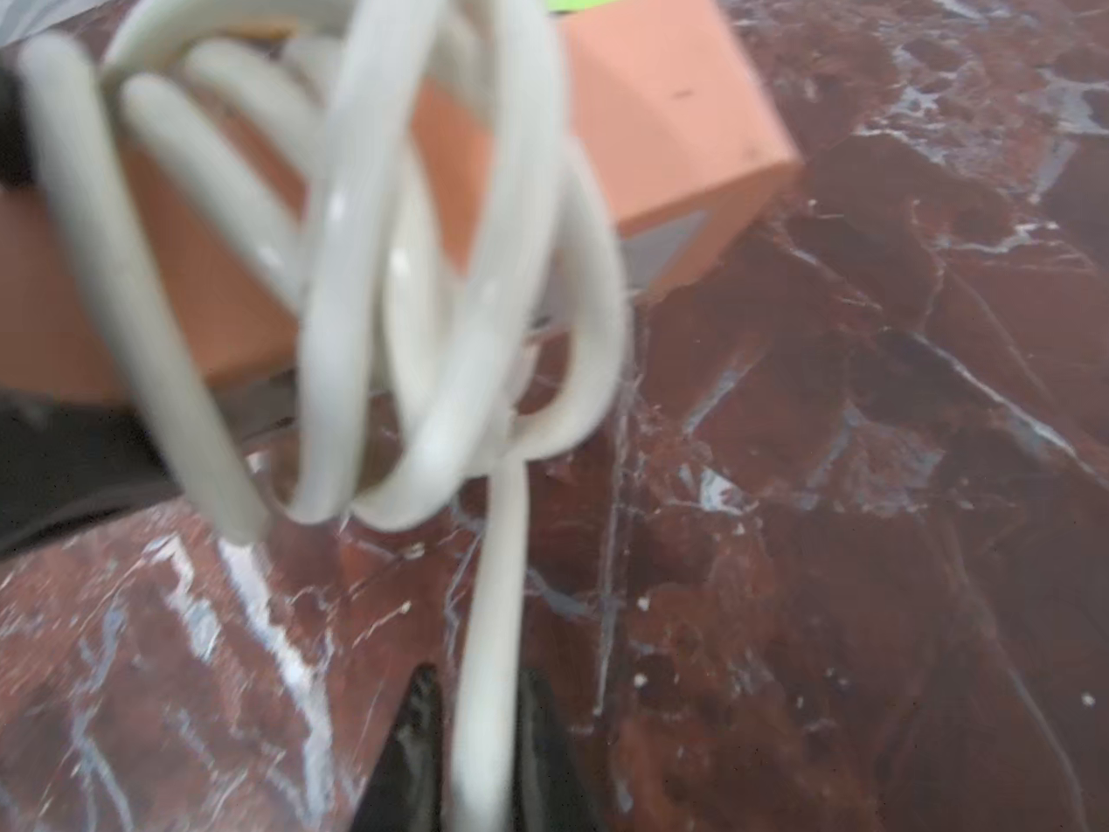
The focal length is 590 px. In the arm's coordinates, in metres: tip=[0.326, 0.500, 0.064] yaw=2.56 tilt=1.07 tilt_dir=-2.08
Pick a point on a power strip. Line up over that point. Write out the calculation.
Power strip: at (671, 101)
Where the gripper would land: (478, 692)
Error right in the image ≈ 0.035 m
Error up in the image ≈ 0.063 m
Image right, in the arm's axes = (cos(yaw), sin(yaw)) = (cos(2.56), sin(2.56)) = (-0.836, 0.549)
Image up, in the arm's axes = (-sin(yaw), cos(yaw)) = (-0.549, -0.836)
Move = error right × image right + error up × image up = 0.035 × (-0.836, 0.549) + 0.063 × (-0.549, -0.836) = (-0.064, -0.033) m
New position = tip + move = (0.326, 0.500) + (-0.064, -0.033) = (0.262, 0.467) m
Distance to move = √((-0.064)² + (-0.033)²) = 0.072 m
Lined up already (within 0.02 m)? 0.072 ≥ 0.02, so no
